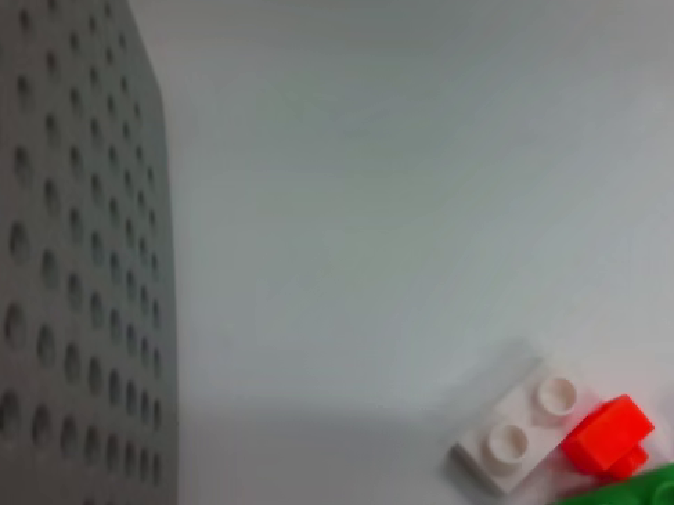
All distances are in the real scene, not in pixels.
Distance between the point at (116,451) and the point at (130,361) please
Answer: 0.7 in
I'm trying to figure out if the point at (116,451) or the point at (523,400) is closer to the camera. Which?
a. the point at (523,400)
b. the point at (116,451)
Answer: b.
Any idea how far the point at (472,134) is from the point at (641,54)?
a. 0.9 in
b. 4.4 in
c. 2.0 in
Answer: c.
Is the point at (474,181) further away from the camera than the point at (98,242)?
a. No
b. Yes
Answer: b.
